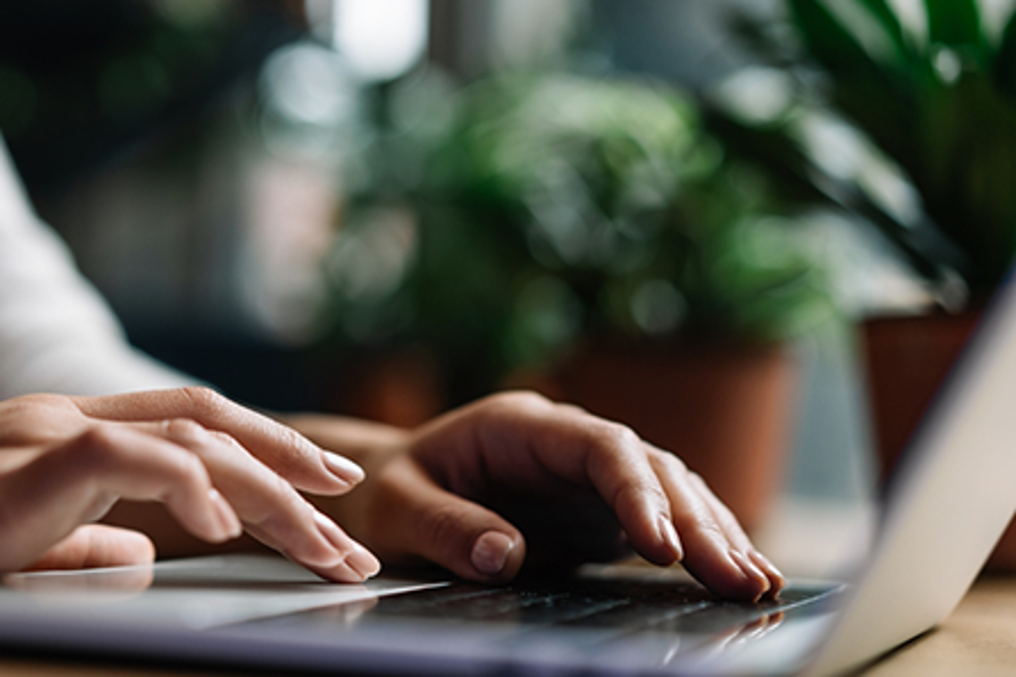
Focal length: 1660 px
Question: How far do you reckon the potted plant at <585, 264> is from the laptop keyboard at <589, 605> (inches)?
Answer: 19.1 inches.

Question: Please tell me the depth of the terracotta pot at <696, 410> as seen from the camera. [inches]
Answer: 33.2 inches.

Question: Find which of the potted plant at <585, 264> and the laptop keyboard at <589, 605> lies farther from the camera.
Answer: The potted plant.

